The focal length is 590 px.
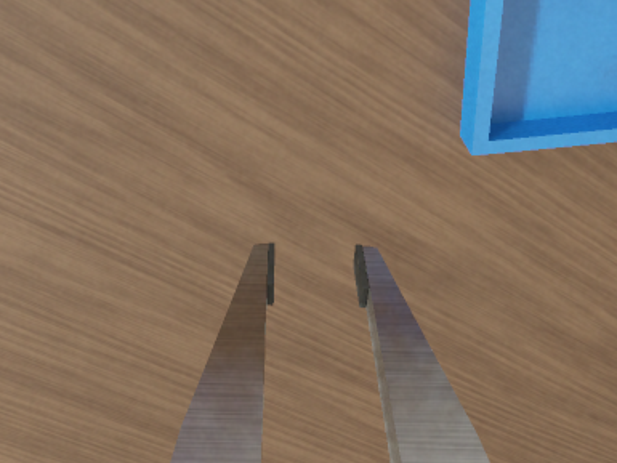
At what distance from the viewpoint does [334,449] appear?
35.9cm

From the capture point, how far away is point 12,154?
8.94 inches

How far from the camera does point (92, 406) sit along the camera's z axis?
0.324 metres

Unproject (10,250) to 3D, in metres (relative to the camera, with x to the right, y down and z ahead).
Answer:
(-0.133, 0.009, 0.256)

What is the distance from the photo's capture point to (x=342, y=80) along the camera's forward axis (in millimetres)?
218

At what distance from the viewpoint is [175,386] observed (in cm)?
31.8

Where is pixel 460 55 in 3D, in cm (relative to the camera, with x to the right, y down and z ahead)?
(5.5, -6.4, 21.5)

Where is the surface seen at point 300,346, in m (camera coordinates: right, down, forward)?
(-0.005, 0.058, 0.304)

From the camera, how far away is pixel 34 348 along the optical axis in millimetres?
294

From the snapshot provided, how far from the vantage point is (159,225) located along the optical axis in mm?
253

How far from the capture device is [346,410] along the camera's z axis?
1.109 ft

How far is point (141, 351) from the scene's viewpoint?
0.300m
